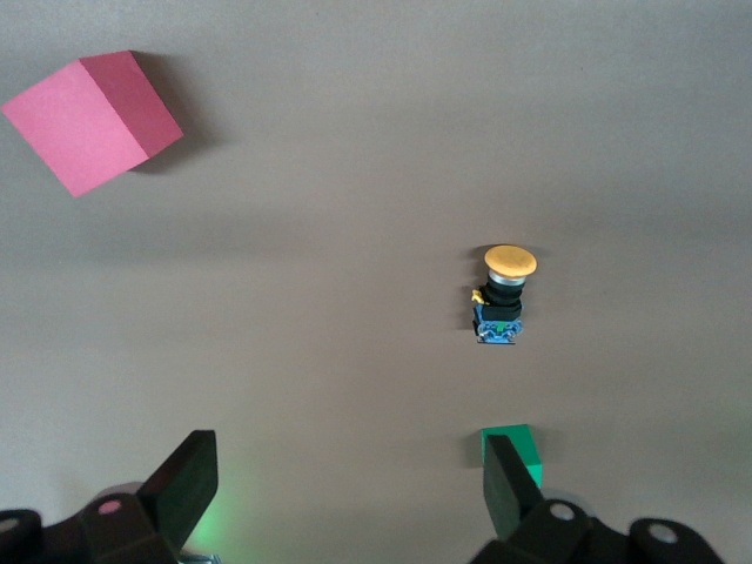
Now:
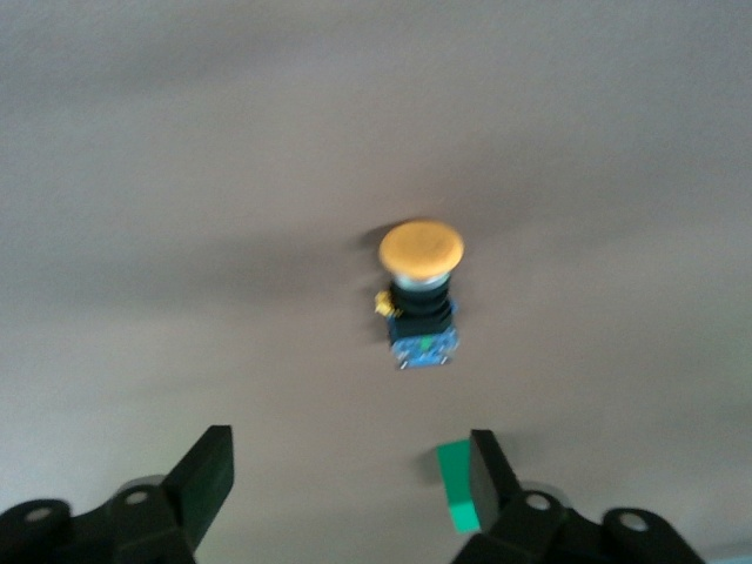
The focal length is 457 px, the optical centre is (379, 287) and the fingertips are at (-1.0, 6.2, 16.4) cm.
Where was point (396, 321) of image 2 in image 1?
[483, 308]
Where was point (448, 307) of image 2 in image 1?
[520, 303]
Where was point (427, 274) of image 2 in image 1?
[513, 275]
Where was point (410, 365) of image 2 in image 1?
[486, 342]
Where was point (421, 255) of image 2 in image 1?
[511, 262]
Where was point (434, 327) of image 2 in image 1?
[509, 315]
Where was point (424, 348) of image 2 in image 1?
[499, 330]
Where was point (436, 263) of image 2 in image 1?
[521, 269]
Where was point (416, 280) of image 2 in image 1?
[505, 278]
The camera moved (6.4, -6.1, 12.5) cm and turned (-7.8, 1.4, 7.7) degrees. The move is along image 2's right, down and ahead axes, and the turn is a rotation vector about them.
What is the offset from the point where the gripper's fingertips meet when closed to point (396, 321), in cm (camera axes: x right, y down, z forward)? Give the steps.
Match in image 1: (483, 308)
Lens distortion: small
Corrected for the turn = (483, 308) rotated by (7.8, -1.4, -7.7) degrees = (470, 232)
Shift in y = 232 - 321 = -89 px
Pixels from centre = 232 - 287 = -55 px
Depth = (focal length * move down - pixels from centre * move ahead) / shift = (457 * (-6.1) - (-55) * 12.5) / (-89) = (-2787.7 - (-687.5)) / (-89) = -2100.2 / (-89) = 23.6 cm
Right of the camera = (x - centre x) * depth / focal length = (396 - 379) * 23.6 / 457 = 0.9 cm
Down from the camera = (y - centre y) * depth / focal length = (321 - 287) * 23.6 / 457 = 1.8 cm
From the fingertips = (right, down, depth) - fingertips = (0.9, 1.8, 23.6) - (-1.0, 6.2, 16.4) = (1.9, -4.4, 7.2) cm
Between the fingers? no
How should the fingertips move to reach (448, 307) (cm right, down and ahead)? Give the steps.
Match in image 1: (520, 303)
Lens distortion: small
Corrected for the turn = (520, 303) rotated by (7.8, -1.4, -7.7) degrees = (506, 223)
Shift in y = 223 - 307 = -84 px
Pixels from centre = 223 - 287 = -64 px
Depth = (focal length * move down - pixels from centre * move ahead) / shift = (457 * (-6.1) - (-64) * 12.5) / (-84) = (-2787.7 - (-800)) / (-84) = -1987.7 / (-84) = 23.7 cm
Right of the camera = (x - centre x) * depth / focal length = (448 - 379) * 23.7 / 457 = 3.6 cm
Down from the camera = (y - centre y) * depth / focal length = (307 - 287) * 23.7 / 457 = 1.0 cm
From the fingertips = (right, down, depth) - fingertips = (3.6, 1.0, 23.7) - (-1.0, 6.2, 16.4) = (4.6, -5.2, 7.3) cm
Between the fingers? no
